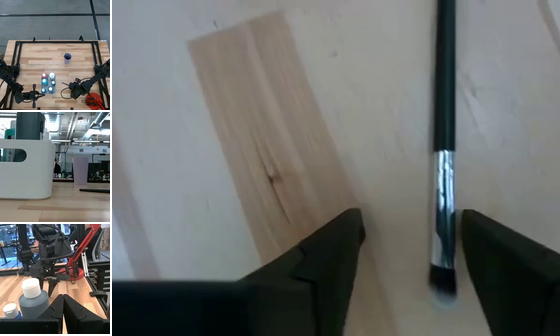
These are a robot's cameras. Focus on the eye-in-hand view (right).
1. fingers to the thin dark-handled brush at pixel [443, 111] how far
41mm
